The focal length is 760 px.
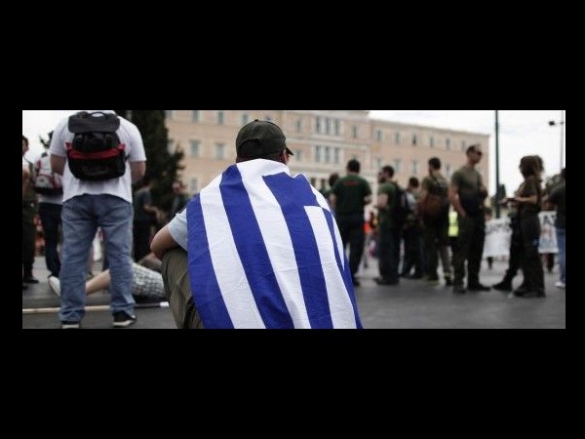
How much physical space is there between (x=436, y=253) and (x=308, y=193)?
9448mm

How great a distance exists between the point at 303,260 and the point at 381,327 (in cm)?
402

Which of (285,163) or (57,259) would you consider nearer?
(285,163)

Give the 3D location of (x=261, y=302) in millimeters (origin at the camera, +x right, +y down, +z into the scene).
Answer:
(-104, 283, 2588)

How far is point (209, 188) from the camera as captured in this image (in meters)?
2.80

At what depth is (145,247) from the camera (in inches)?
481

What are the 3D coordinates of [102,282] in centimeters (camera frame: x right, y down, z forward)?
(-187, 62, 752)

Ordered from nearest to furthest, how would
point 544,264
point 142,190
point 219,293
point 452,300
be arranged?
point 219,293
point 452,300
point 142,190
point 544,264

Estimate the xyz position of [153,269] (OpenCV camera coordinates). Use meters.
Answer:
(-1.50, 0.54, 8.26)

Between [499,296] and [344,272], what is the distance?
7.36 meters

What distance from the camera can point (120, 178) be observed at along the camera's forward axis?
5.74 meters

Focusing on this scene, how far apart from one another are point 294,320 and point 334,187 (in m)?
8.84

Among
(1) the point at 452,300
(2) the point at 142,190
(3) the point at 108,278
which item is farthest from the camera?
(2) the point at 142,190

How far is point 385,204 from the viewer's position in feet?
39.2

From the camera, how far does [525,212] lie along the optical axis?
9715 millimetres

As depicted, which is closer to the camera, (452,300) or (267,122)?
(267,122)

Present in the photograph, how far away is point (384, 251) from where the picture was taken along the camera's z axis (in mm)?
11858

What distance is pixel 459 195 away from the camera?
398 inches

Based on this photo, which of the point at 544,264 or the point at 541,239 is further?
the point at 544,264

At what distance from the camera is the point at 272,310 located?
2.60 meters

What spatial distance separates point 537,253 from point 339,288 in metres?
7.44

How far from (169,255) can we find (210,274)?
398mm

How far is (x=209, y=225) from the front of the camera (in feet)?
8.90
